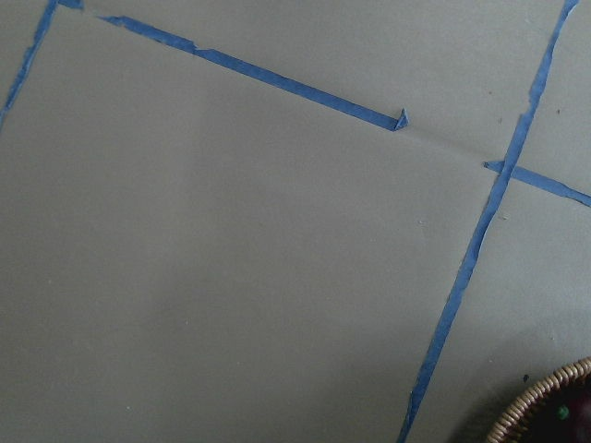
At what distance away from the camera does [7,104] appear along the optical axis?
0.354 m

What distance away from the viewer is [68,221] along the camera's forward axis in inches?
13.69

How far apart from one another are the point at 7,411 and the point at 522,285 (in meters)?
0.422

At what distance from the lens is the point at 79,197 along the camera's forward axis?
1.142 ft

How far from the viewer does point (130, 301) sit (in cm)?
34.3

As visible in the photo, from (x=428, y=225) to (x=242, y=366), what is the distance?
18.4 centimetres

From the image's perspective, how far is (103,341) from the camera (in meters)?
0.343

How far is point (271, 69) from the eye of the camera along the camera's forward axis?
347 mm

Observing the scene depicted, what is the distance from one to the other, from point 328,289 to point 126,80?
0.236 meters

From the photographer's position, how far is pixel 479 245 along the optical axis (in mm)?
333

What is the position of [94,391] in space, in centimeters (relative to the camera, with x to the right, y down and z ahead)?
(-16.2, 13.8, 34.1)

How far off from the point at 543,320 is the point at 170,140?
326 mm

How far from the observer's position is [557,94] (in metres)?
0.337

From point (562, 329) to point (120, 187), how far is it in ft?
1.200

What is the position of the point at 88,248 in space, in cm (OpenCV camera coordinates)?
(-16.9, 2.3, 34.6)

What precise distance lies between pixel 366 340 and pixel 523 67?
24.9cm

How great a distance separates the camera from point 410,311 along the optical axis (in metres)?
0.333

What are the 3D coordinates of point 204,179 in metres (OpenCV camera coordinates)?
(-0.074, -0.033, 0.345)
